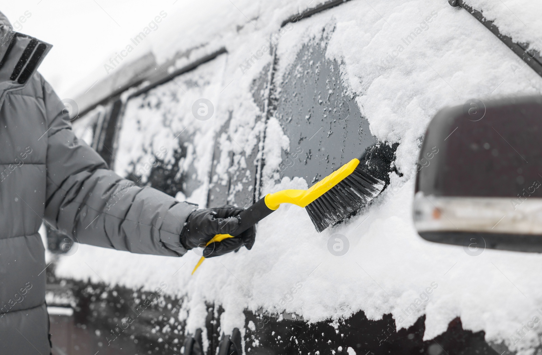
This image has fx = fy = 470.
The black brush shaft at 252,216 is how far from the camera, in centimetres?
~102.3 cm
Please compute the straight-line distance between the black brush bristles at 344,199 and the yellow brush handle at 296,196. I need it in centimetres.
~10.0 cm
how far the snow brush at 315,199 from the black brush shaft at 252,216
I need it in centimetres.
~14.3 cm
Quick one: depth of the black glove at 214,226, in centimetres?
~105.2 cm
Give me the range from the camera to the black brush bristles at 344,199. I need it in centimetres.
~96.1 cm
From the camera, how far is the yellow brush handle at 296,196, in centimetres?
~98.7 cm
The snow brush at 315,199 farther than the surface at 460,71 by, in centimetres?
~17.2 cm
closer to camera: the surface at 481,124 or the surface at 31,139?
the surface at 481,124
